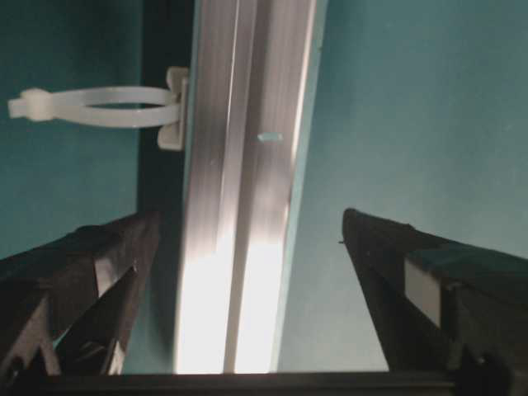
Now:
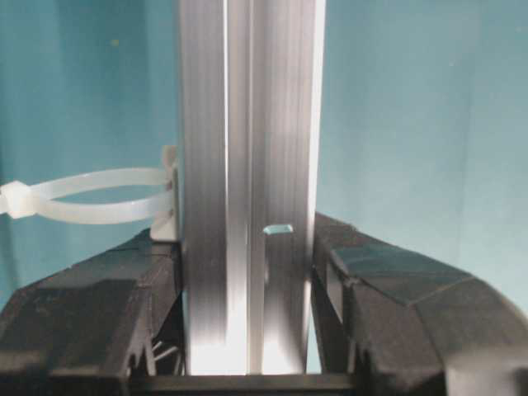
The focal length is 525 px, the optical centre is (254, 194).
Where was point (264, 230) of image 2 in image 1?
moved
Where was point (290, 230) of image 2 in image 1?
moved
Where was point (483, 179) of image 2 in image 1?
out of view
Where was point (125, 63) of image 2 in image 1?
out of view
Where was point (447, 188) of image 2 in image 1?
out of view
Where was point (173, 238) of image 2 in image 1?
moved
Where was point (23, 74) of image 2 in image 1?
out of view
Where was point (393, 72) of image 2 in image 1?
out of view
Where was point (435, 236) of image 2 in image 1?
out of view
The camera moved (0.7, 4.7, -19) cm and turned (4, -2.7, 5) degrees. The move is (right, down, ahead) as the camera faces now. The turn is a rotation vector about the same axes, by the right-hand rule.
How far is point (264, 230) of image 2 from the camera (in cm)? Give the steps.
Same point in image 1: it moved, so can't triangulate
Depth by eye ≈ 11.9 cm
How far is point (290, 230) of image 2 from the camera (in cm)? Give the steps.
Same point in image 1: it moved, so can't triangulate
Depth by eye ≈ 11.9 cm
